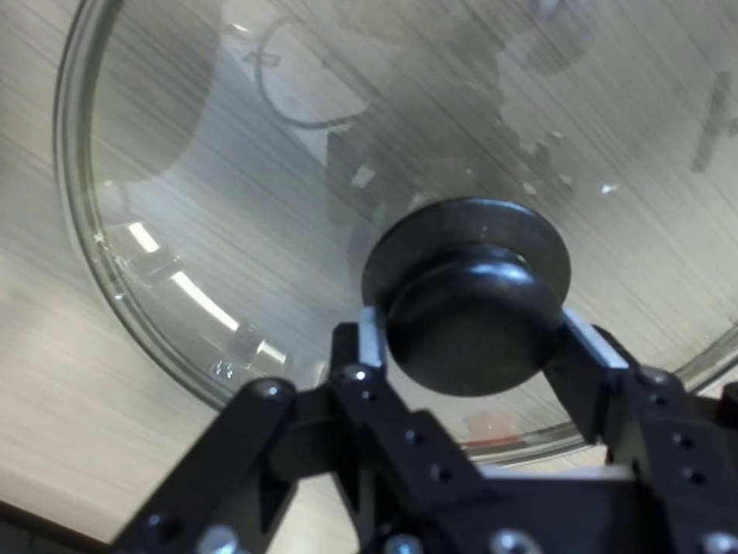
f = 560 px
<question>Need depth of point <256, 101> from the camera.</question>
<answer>The camera is 16.0 centimeters from point <256, 101>.</answer>
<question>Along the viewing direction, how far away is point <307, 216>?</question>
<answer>18.3 centimeters or so.</answer>
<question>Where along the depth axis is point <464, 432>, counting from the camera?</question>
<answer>24.1 centimeters, roughly.</answer>
